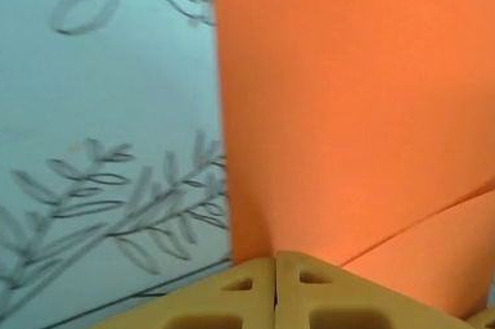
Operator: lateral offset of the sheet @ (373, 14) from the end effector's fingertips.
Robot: Right: 1.9 cm.
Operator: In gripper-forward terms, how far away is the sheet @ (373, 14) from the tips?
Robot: About 2.4 cm.
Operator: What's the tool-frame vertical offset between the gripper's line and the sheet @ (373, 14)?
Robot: Up: 4.3 cm.
